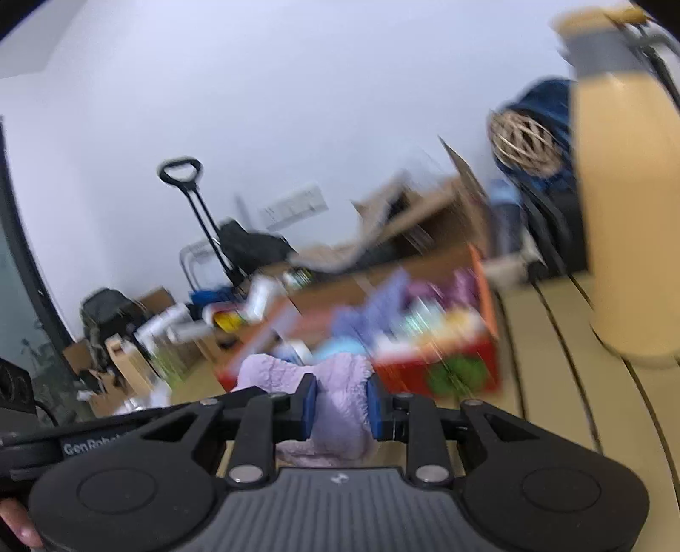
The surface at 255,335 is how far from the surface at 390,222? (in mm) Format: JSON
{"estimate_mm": 356}
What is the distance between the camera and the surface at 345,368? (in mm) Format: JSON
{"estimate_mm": 141}
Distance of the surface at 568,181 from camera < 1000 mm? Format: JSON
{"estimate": true}
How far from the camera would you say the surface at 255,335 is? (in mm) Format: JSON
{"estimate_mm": 450}
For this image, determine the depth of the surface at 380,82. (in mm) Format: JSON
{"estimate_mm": 833}
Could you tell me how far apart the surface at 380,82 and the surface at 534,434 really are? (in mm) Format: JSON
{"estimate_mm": 1002}
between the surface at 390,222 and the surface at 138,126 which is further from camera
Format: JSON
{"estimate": "surface at 138,126"}
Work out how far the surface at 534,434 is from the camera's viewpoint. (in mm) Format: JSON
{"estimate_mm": 62}
